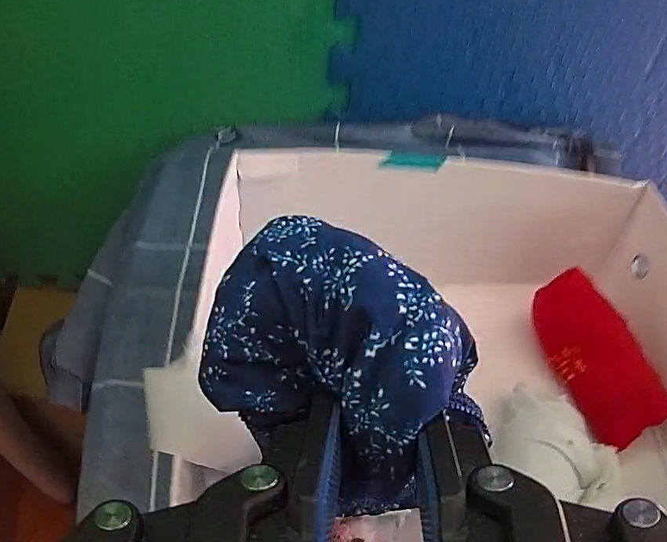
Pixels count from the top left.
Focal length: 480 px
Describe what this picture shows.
A gripper holds a dark blue cloth item with a white leafy print over a white box that also contains a red item and a crumpled pale cloth, with a checked cloth and green and blue mats around it.
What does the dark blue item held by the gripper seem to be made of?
Fabric
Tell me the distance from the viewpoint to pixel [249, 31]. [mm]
Around 445mm.
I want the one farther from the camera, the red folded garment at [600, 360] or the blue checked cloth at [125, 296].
The blue checked cloth is the more distant one.
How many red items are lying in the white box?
One
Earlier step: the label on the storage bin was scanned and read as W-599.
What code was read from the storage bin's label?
W-599
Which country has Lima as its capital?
Peru
